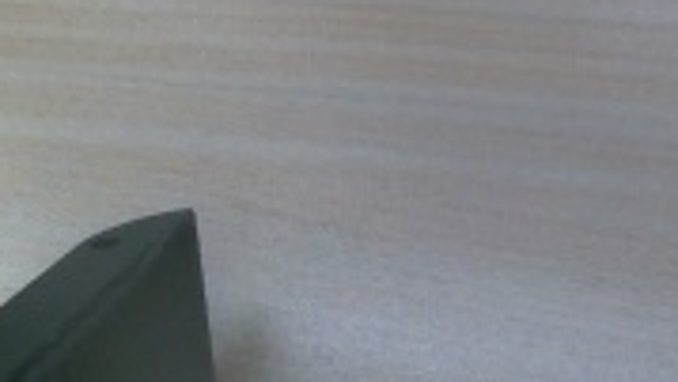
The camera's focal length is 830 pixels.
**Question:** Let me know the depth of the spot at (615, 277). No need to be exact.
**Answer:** Roughly 102 mm.

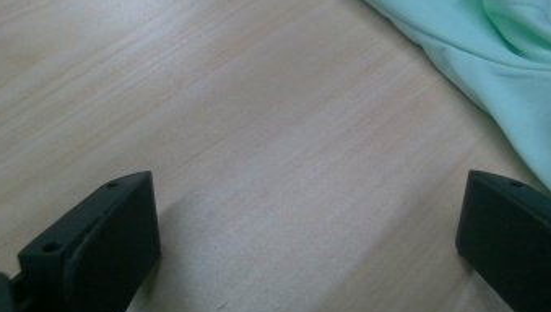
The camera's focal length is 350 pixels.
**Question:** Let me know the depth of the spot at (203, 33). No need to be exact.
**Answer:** Roughly 142 mm.

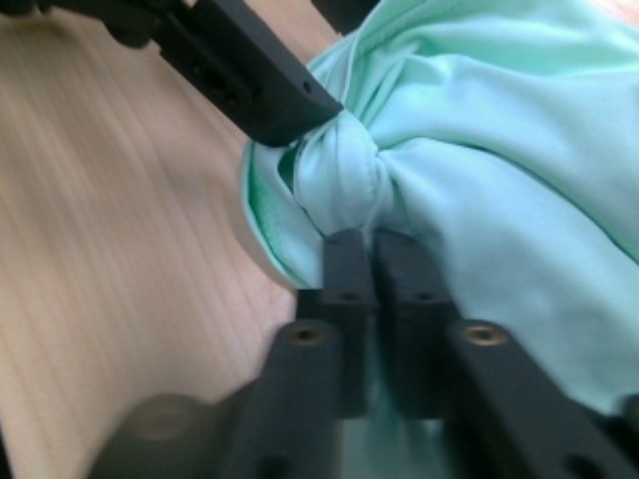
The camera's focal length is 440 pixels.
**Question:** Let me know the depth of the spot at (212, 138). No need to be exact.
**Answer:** Roughly 150 mm.

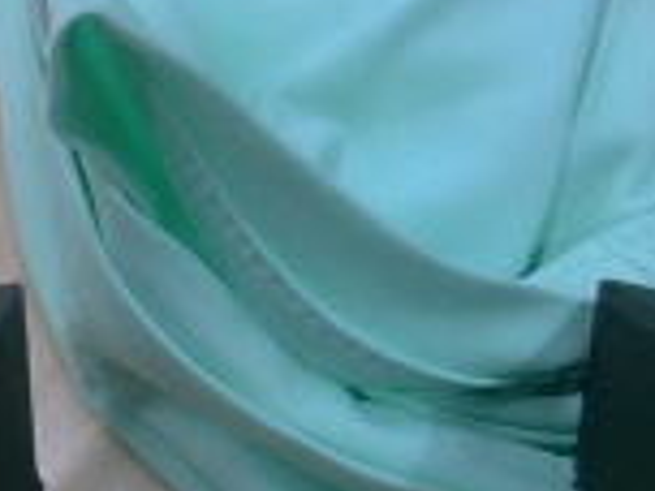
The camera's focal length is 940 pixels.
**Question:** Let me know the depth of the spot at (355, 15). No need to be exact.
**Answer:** Roughly 104 mm.

